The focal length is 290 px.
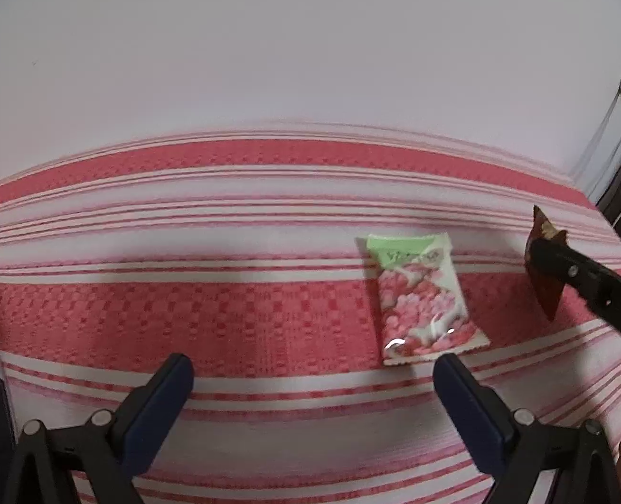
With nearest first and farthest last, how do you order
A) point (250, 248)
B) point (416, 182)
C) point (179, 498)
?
1. point (179, 498)
2. point (250, 248)
3. point (416, 182)

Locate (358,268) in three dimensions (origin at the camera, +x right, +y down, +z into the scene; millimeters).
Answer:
(31, 10, 184)

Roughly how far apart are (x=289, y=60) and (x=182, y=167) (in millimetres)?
154

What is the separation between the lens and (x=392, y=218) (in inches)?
8.86

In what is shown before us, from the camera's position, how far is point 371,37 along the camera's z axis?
237 millimetres

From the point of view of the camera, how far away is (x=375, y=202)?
238mm

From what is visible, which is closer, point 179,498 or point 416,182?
point 179,498

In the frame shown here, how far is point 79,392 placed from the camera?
0.106 m

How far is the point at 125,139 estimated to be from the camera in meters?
0.284

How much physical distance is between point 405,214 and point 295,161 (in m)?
0.113

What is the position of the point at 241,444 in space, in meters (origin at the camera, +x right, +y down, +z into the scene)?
(-0.031, 0.085, 0.107)

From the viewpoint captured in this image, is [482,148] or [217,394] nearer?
[217,394]

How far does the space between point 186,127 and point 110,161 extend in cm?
9.7

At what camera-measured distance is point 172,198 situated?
0.717 feet

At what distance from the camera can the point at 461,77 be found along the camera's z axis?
269 mm

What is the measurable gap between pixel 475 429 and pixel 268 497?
0.088m

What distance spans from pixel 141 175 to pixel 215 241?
13.2cm

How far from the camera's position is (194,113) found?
0.283 metres

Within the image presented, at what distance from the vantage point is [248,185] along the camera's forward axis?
0.238 m

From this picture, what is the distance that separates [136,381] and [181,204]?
142 millimetres

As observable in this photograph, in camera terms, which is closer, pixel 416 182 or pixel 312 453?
pixel 312 453

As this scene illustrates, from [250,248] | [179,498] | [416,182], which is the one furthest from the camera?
[416,182]

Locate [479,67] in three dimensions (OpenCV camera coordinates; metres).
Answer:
(0.201, -0.229, 0.256)
